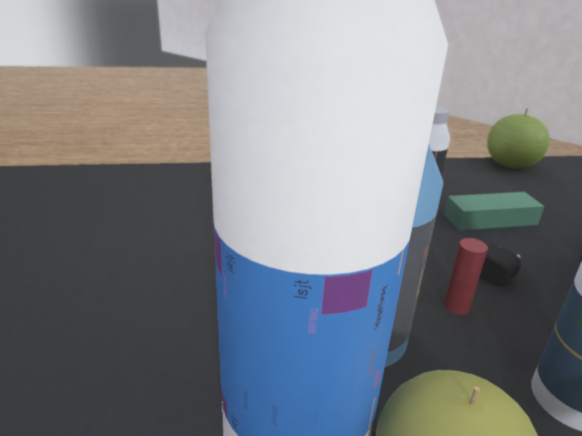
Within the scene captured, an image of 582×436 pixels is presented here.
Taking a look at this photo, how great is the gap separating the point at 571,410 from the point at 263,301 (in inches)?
9.29

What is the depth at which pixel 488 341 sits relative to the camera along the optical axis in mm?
367

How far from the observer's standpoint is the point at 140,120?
121.82 inches

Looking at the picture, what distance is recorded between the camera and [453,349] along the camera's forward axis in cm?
35.8

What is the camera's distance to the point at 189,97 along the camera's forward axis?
362.9 cm

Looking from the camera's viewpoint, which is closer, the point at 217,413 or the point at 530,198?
the point at 217,413

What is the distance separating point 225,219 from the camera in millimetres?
185

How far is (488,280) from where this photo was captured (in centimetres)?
43.3

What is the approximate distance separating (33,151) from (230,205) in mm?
2798

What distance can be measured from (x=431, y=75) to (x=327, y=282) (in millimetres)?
81

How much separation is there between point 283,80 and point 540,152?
60.2 cm

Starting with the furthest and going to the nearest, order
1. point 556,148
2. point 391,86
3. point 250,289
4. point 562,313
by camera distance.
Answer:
point 556,148 > point 562,313 > point 250,289 > point 391,86

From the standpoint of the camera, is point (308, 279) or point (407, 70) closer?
point (407, 70)

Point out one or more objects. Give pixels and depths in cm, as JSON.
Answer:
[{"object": "block", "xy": [492, 211], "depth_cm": 51.1}]

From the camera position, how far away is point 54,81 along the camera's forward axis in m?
3.849

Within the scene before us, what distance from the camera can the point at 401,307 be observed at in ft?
1.032

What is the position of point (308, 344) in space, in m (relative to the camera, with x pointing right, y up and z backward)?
(0.007, -0.052, -0.192)

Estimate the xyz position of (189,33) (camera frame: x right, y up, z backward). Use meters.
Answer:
(-1.034, 1.886, -4.795)
